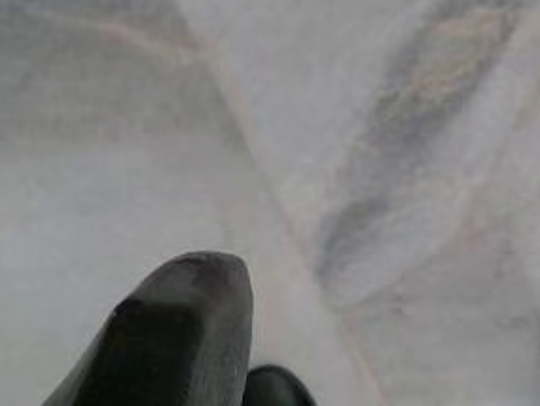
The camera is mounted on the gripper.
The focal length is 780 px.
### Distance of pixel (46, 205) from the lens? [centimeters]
The depth is 65.9 cm.

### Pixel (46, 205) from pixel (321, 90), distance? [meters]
About 0.251 m apart.

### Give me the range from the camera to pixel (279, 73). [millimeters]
662 mm from the camera.

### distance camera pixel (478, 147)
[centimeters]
Roughly 64.8 cm.

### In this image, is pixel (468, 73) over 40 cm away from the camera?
Yep.

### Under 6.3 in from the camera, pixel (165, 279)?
Yep.

